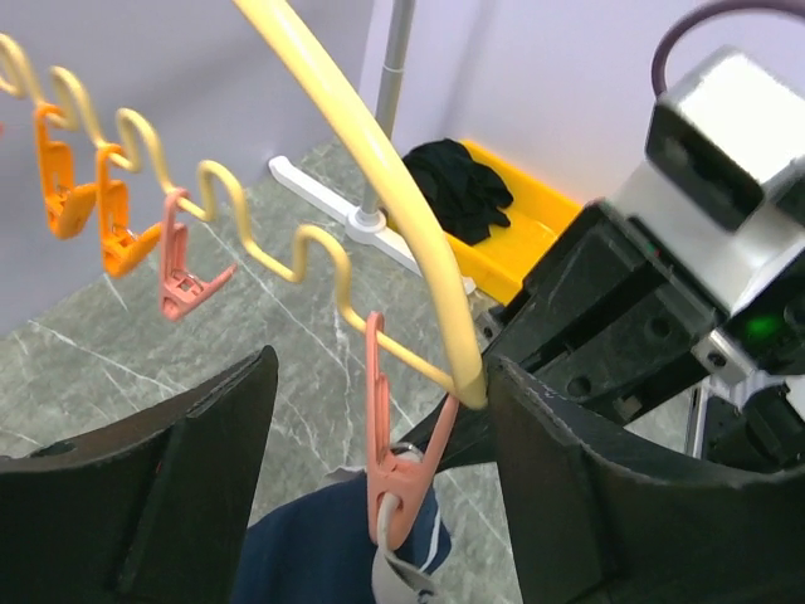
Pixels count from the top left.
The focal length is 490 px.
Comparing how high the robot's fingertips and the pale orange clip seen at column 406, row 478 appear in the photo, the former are higher.
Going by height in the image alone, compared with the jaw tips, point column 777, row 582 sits lower.
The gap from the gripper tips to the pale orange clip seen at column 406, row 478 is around 40 millimetres.
